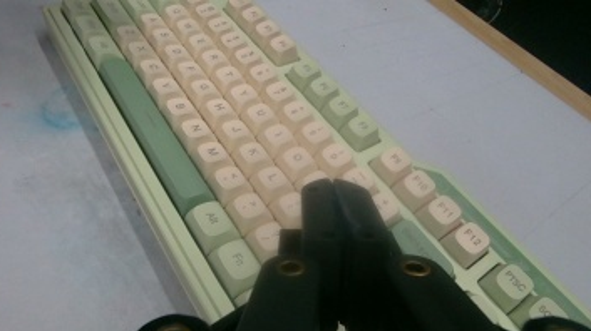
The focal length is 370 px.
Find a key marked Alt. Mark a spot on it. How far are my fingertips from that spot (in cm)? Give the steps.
Where the fingertips would meet: pixel (331, 221), depth ≈ 11.2 cm
Key marked Alt: pixel (208, 221), depth ≈ 16.5 cm
Ahead = object depth - fingertip depth = 16.5 - 11.2 = 5.3 cm
Right of the fingertips ≈ -5.1 cm
Down from the fingertips ≈ 0.3 cm
Total distance = √(ahead² + right² + down²) = √(5.3² + (-5.1)² + 0.3²) = 7.4 cm
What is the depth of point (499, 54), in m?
0.42
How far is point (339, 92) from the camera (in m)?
0.23
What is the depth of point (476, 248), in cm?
17.5
